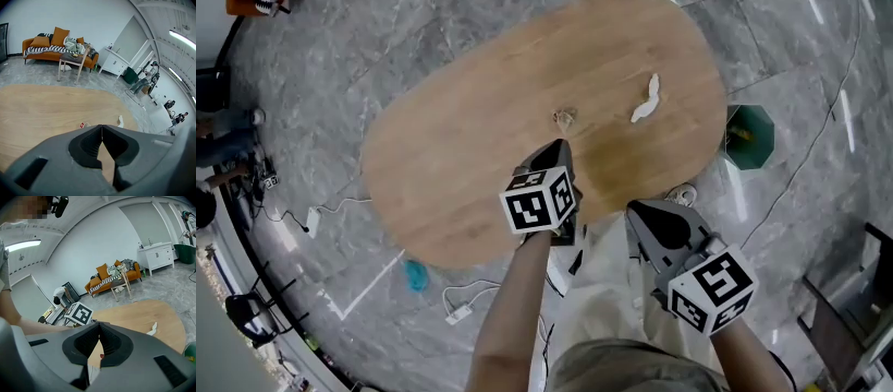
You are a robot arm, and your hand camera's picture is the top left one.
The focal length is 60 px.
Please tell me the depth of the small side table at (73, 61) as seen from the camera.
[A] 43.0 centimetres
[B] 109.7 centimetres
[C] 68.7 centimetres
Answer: C
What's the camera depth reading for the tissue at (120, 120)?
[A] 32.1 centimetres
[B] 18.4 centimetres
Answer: A
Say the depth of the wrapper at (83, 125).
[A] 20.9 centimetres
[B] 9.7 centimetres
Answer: A
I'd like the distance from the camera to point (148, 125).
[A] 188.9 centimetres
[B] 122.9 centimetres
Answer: B
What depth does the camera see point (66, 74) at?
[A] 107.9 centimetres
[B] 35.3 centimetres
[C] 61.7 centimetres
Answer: A
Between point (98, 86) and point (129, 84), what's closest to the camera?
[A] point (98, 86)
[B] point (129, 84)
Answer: A
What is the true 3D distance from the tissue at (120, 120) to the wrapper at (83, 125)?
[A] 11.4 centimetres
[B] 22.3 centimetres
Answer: B
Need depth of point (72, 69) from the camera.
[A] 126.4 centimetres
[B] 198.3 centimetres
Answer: A
